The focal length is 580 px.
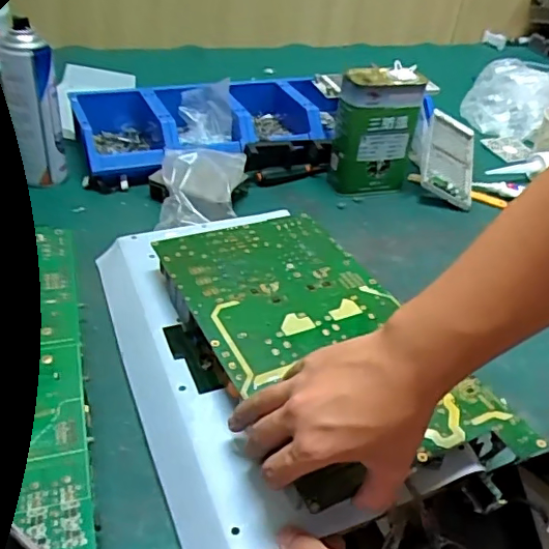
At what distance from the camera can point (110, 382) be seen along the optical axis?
564mm

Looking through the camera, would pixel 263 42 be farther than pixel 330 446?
Yes

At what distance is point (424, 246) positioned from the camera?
792 mm

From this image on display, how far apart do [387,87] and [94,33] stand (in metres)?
1.27

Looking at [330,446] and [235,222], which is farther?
[235,222]

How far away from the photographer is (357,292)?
58.7 centimetres

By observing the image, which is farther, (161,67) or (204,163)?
(161,67)

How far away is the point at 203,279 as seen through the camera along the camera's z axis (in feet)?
1.90

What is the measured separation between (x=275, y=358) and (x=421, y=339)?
0.603ft

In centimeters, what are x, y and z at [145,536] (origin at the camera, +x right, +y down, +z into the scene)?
(-10.0, 20.3, 44.9)

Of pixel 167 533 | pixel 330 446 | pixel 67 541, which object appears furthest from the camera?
pixel 167 533

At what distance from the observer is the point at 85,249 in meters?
0.72

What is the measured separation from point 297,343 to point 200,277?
0.13 meters

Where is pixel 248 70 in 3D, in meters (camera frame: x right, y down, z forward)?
(-0.061, -0.470, 1.337)

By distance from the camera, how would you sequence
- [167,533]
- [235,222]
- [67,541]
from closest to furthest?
[67,541], [167,533], [235,222]

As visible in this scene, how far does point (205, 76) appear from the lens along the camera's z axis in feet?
4.44

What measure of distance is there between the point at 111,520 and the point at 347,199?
0.58m

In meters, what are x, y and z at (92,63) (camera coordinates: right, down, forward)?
(-0.361, -0.419, 1.151)

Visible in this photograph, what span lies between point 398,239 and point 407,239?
13 mm

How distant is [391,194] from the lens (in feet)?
2.95

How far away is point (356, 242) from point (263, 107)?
15.28 inches

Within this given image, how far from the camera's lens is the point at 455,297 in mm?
340

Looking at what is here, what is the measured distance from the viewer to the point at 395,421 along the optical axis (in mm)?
359
